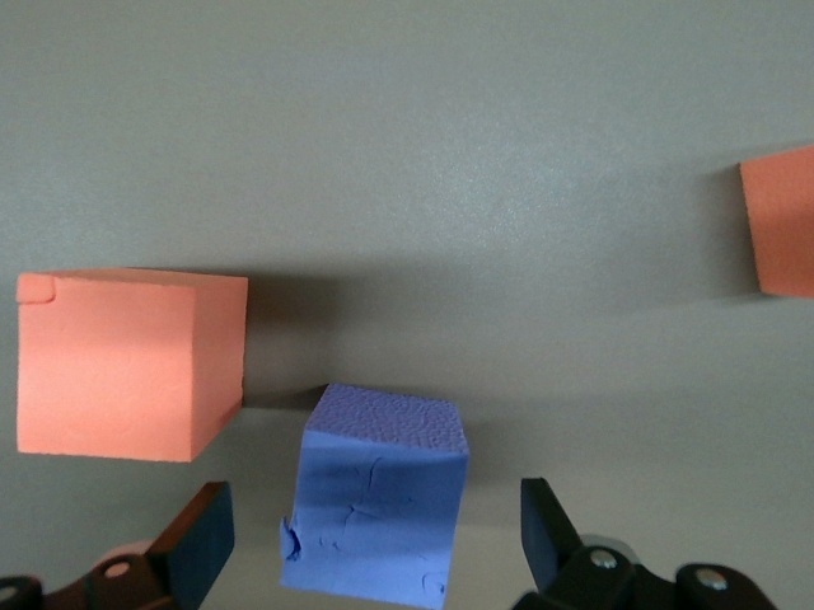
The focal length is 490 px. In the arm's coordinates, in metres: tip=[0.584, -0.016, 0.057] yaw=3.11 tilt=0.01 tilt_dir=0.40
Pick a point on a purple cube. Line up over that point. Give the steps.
Purple cube: at (377, 497)
Where the gripper would land: (378, 478)
Offset right in the picture ≈ -0.001 m
Offset up in the picture ≈ -0.007 m
Picture right, in the arm's axes = (cos(yaw), sin(yaw)) = (cos(3.11), sin(3.11)) = (-1.000, 0.032)
Picture up, in the arm's axes = (-sin(yaw), cos(yaw)) = (-0.032, -1.000)
Move = offset right × picture right + offset up × picture up = -0.001 × (-1.000, 0.032) + (-0.007) × (-0.032, -1.000) = (0.001, 0.007) m
Goal = tip + move = (0.584, -0.016) + (0.001, 0.007) = (0.585, -0.009) m
Distance to move = √(0.001² + 0.007²) = 0.007 m
Lined up already (within 0.02 m)? 0.007 < 0.02, so yes
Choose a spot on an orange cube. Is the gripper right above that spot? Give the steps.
Orange cube: at (127, 361)
Where the gripper would land: (378, 478)
Offset right in the picture ≈ -0.082 m
Offset up in the picture ≈ 0.041 m
Picture right, in the arm's axes = (cos(yaw), sin(yaw)) = (cos(3.11), sin(3.11)) = (-1.000, 0.032)
Picture up, in the arm's axes = (-sin(yaw), cos(yaw)) = (-0.032, -1.000)
Move = offset right × picture right + offset up × picture up = -0.082 × (-1.000, 0.032) + 0.041 × (-0.032, -1.000) = (0.081, -0.044) m
Goal = tip + move = (0.584, -0.016) + (0.081, -0.044) = (0.665, -0.060) m
Distance to move = √(0.081² + (-0.044)²) = 0.092 m
Lined up (within 0.02 m)? 0.092 ≥ 0.02, so no
